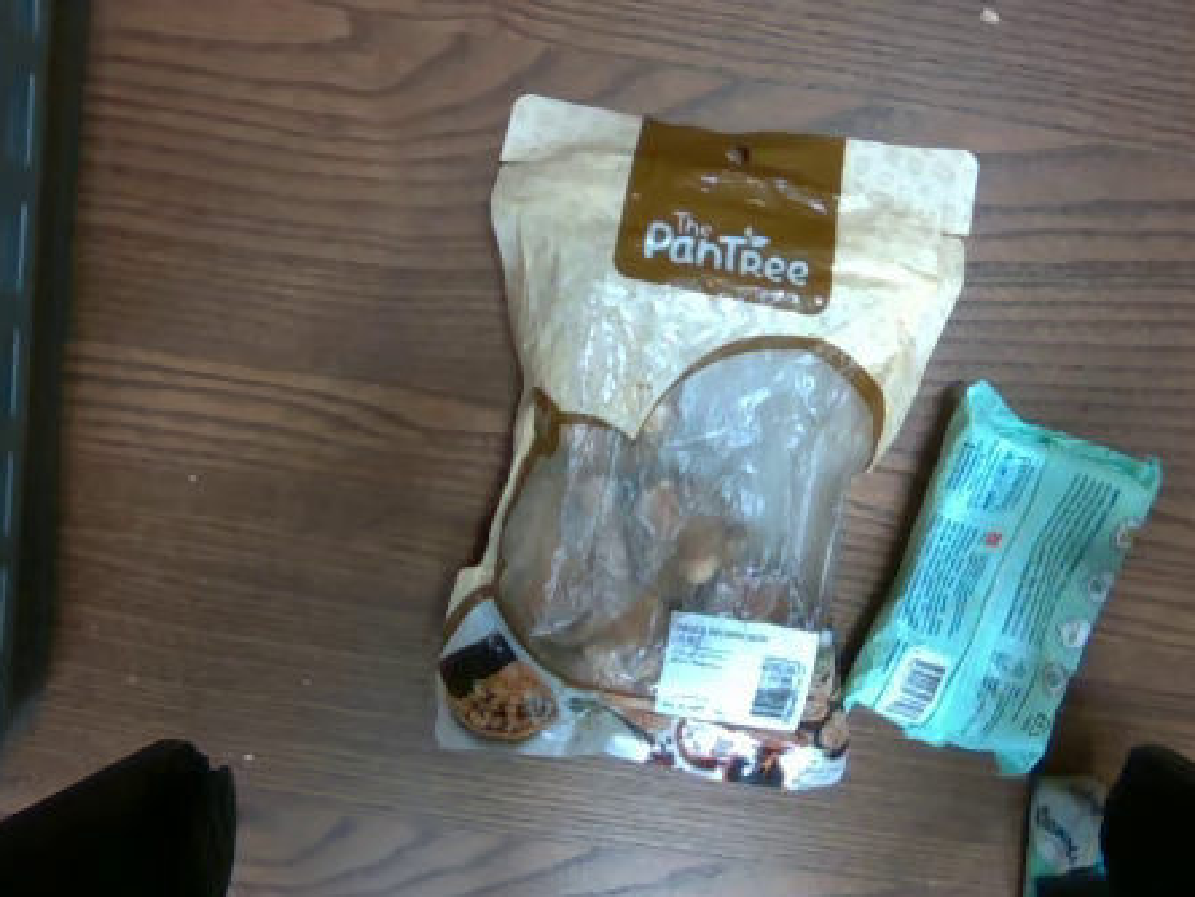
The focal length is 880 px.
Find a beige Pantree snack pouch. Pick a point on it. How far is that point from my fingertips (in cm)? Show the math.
Where the fingertips would meet: at (632, 794), depth ≈ 9.5 cm
Beige Pantree snack pouch: at (734, 264), depth ≈ 28.0 cm
Ahead = object depth - fingertip depth = 28.0 - 9.5 = 18.5 cm
Right of the fingertips ≈ 3.1 cm
Down from the fingertips ≈ -10.5 cm
Straight-line distance = sqrt(ahead^2 + right^2 + down^2) = sqrt(18.5^2 + 3.1^2 + (-10.5)^2) = 21.5 cm
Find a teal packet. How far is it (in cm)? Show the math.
Pixel: (1040, 500)
Opposite edges: (930, 742), (1063, 436)
Apparent span = sqrt((1063 - 930)^2 + (742 - 436)^2) = 334 px
True span ≈ 11.6 cm
Distance = focal length * true span / apparent span = 880 * 11.6 / 334 = 30.6 cm
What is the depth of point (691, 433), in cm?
28.5
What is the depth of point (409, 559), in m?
0.318
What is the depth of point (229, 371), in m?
0.308
